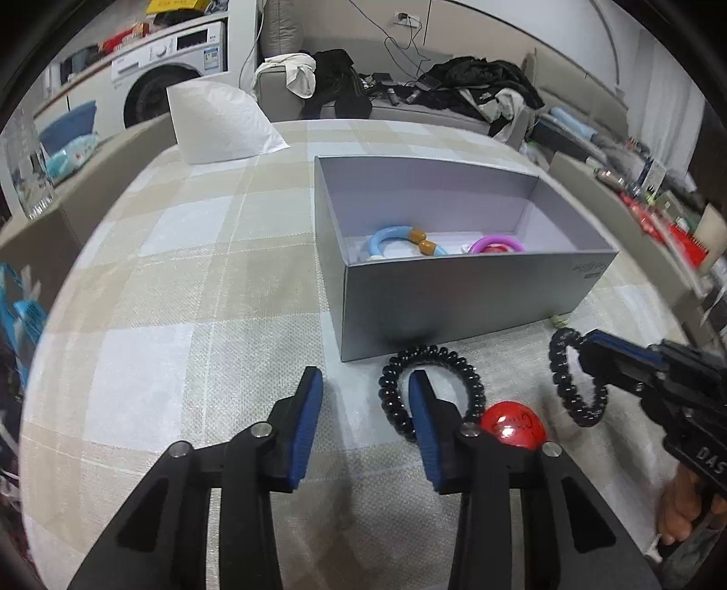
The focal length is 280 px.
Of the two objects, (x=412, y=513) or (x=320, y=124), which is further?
(x=320, y=124)

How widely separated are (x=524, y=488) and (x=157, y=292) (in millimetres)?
217

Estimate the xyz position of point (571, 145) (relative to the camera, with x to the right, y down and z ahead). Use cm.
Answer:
(137.7, -109.2, 122.8)

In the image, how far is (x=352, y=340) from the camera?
0.12 metres

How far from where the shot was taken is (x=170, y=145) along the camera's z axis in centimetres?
42.8

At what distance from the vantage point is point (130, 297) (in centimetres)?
14.5

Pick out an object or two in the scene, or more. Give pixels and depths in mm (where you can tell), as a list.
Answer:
- checked tablecloth (181,272): 163 mm
- grey open box (477,290): 114 mm
- blue bracelet (386,234)
- purple ring (495,244)
- red badge (515,424): 111 mm
- black spiral hair tie (573,381)

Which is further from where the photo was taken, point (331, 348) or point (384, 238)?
point (384, 238)

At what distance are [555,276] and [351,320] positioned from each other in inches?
4.35

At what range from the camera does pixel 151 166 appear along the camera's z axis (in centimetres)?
29.1

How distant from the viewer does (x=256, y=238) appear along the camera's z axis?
0.19 metres

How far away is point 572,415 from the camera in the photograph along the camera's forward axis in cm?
8.9

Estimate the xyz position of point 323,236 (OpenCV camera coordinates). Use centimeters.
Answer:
(-2.0, -3.7, 13.7)

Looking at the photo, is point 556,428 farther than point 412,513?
Yes

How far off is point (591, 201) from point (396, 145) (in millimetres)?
340

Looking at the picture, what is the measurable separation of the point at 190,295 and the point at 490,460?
176 mm

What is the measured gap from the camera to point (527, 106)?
3.275 feet

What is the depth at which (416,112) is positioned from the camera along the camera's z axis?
981 mm
